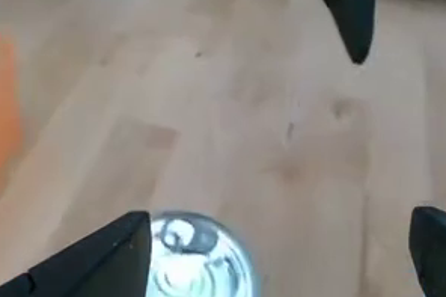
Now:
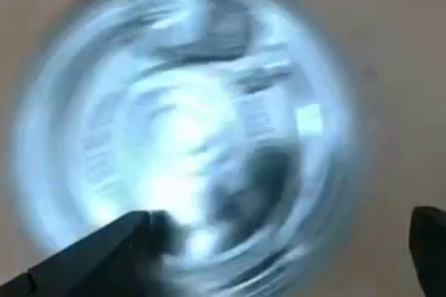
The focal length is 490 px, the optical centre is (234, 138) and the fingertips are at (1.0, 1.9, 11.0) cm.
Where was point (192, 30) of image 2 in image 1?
[186, 240]
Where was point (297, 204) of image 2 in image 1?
out of view
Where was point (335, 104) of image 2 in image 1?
[250, 285]
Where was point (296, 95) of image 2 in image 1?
[229, 271]
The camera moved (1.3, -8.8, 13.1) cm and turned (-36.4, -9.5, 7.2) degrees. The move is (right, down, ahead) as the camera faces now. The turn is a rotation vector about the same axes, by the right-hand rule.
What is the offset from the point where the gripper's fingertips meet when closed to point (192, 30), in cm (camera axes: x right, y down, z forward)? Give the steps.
Match in image 1: (186, 240)
Lens distortion: small
With the camera's turn undone = (186, 240) rotated by (36.4, 9.5, -7.2) degrees = (262, -86)
Disparity in y = -86 - 30 = -116 px
Pixels from centre = -86 - 138 = -224 px
Depth = (focal length * move down - pixels from centre * move ahead) / disparity = (490 * (-8.8) - (-224) * 13.1) / (-116) = (-4312 - (-2934.4)) / (-116) = -1377.6 / (-116) = 11.9 cm
Right of the camera = (x - centre x) * depth / focal length = (192 - 234) * 11.9 / 490 = -1.0 cm
Down from the camera = (y - centre y) * depth / focal length = (30 - 138) * 11.9 / 490 = -2.6 cm
From the fingertips = (right, down, depth) - fingertips = (-1.0, -2.6, 11.9) - (1.0, 1.9, 11.0) = (-2.0, -4.5, 0.9) cm
Is that point where the fingertips would close? no
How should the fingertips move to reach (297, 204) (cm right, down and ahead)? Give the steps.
Match in image 1: out of view, so can't triangulate
Estimated depth ~ 10.7 cm
Right of the camera = (x - centre x) * depth / focal length = (297 - 234) * 10.7 / 490 = 1.4 cm
Down from the camera = (y - centre y) * depth / focal length = (204 - 138) * 10.7 / 490 = 1.4 cm
From the fingertips = (right, down, depth) - fingertips = (1.4, 1.4, 10.7) - (1.0, 1.9, 11.0) = (0.4, -0.5, -0.3) cm
Is that point where the fingertips would close? yes
